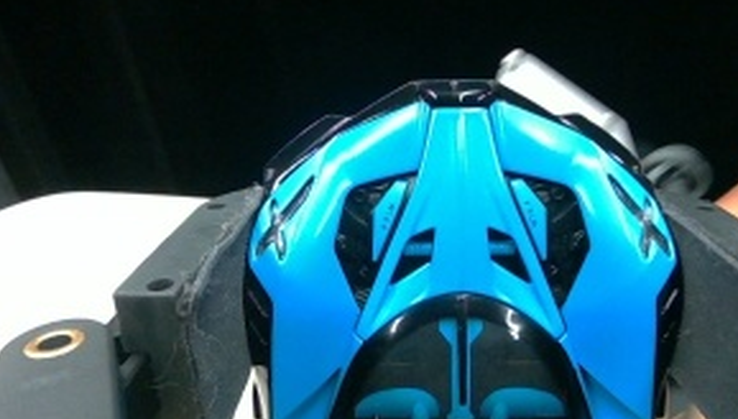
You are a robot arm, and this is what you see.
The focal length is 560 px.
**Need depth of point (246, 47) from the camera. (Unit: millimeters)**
1345mm

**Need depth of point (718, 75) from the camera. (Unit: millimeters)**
936mm

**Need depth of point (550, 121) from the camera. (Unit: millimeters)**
82mm

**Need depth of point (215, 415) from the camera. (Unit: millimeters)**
82mm

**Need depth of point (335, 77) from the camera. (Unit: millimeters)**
1316mm

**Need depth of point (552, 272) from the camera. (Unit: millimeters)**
77mm

